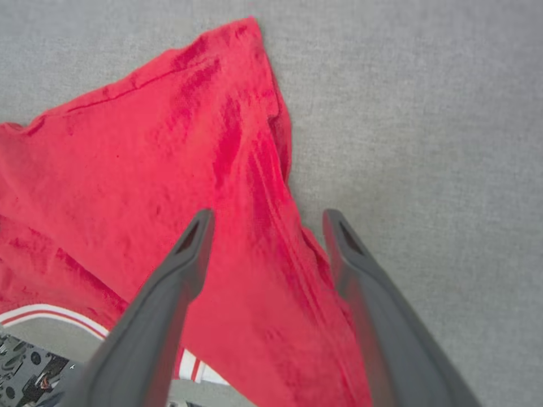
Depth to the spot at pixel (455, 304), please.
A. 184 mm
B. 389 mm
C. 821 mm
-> A.
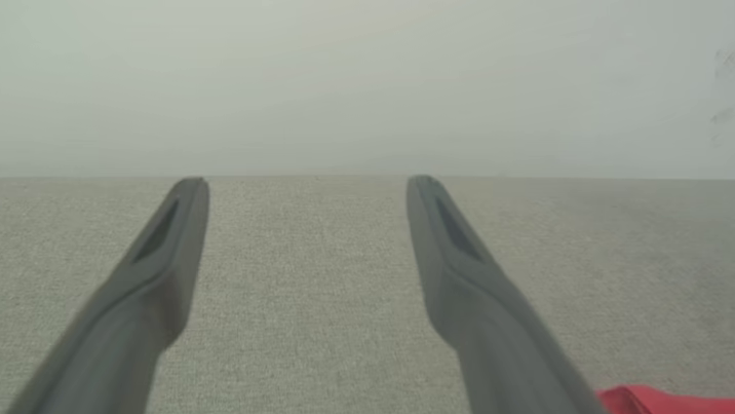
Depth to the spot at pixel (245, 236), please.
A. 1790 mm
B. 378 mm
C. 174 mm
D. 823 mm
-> B.
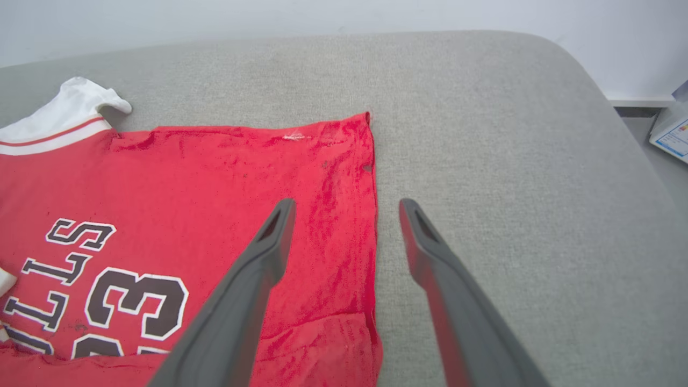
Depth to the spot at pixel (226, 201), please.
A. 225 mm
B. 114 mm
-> A.
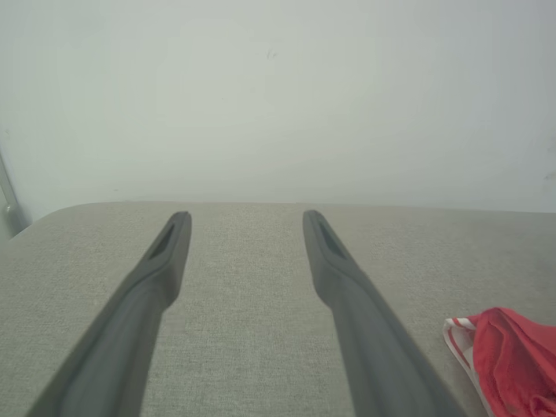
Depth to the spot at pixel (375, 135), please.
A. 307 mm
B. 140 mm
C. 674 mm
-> C.
